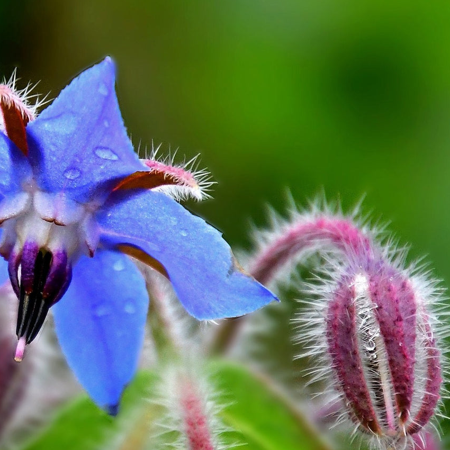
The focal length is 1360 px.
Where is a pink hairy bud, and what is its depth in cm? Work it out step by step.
Location: (363, 323)
Edge pixels: (302, 213), (423, 428)
Size in the image = √((423 - 302)² + (428 - 213)²) = 247 px
Real size ≈ 1.2 cm
Distance from the camera = focal length × real size / size in the image = 1360 × 1.2 / 247 = 6.6 cm
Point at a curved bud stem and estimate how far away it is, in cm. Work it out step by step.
Location: (291, 252)
Edge pixels: (210, 347), (345, 217)
Size in the image = √((345 - 210)² + (347 - 217)²) = 187 px
Real size ≈ 1.0 cm
Distance from the camera = focal length × real size / size in the image = 1360 × 1.0 / 187 = 7.3 cm
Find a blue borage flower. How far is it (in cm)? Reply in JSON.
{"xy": [53, 220], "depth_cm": 6.9}
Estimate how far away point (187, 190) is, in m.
0.066
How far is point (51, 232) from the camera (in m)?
0.070
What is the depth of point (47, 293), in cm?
6.7
